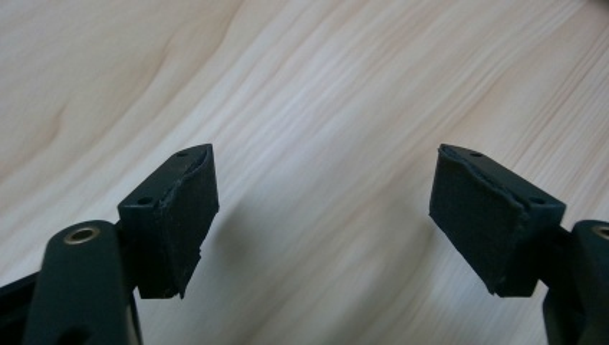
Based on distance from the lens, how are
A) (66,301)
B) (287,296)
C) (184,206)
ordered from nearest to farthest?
(66,301) < (184,206) < (287,296)

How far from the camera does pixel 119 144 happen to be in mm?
136

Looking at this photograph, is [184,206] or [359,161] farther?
[359,161]

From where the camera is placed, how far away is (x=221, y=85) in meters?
0.151

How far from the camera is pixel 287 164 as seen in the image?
13.6 centimetres

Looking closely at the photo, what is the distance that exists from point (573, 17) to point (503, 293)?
18.0cm

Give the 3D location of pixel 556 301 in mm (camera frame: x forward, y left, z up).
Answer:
(68, -56, -28)

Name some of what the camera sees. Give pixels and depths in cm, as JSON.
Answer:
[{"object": "bare table", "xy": [300, 86], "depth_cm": 15.2}]

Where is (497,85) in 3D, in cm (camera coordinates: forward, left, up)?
(15.3, -9.5, 4.3)

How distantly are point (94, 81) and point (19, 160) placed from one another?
0.048m

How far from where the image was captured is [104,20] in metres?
0.168

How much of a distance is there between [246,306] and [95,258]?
0.218ft

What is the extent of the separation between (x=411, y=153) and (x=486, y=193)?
0.199 feet

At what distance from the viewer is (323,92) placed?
15.1 cm

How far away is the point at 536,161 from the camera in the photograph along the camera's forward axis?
0.136 meters

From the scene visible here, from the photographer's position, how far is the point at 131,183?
13.0 centimetres

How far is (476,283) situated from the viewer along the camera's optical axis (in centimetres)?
11.8

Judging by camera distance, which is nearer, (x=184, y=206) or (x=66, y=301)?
(x=66, y=301)
